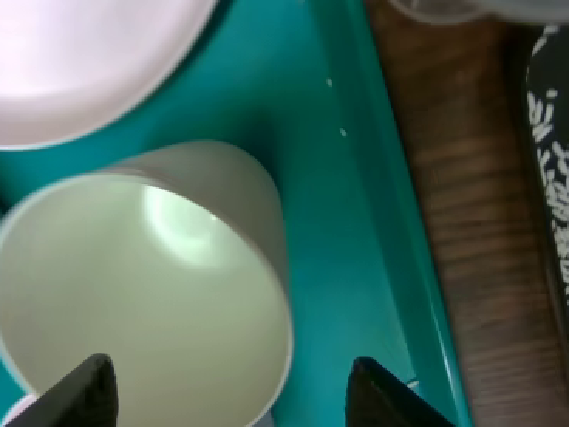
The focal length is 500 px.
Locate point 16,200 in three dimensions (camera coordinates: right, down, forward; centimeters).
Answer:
(-11.5, -0.6, 20.4)

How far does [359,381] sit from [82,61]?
150 mm

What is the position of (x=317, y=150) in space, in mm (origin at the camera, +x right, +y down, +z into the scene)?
(11, -23, 183)

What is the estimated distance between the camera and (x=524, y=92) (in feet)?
0.553

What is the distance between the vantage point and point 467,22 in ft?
0.542

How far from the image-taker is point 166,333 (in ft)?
0.522

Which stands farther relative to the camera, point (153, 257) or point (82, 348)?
point (153, 257)

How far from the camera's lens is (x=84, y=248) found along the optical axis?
152 millimetres

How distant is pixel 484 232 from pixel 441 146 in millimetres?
36

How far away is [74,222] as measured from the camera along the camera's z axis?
14.5 cm

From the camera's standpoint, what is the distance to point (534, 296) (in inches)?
7.70

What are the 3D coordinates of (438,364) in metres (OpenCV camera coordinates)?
(0.059, 0.059, 0.204)

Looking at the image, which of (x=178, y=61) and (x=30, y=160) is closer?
(x=178, y=61)

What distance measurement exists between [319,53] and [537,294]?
11.9 cm

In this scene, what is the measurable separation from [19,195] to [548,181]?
7.97 inches

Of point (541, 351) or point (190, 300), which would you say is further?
point (541, 351)

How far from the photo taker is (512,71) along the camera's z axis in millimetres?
168

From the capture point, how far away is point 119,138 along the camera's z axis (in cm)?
18.9

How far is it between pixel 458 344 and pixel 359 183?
0.254 ft

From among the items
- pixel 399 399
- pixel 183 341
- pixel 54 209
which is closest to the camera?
pixel 399 399

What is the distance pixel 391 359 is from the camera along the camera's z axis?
0.210 m

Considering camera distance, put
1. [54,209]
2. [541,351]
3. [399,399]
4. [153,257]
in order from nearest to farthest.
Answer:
[399,399], [54,209], [153,257], [541,351]

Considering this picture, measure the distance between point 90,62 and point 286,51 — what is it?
0.072m
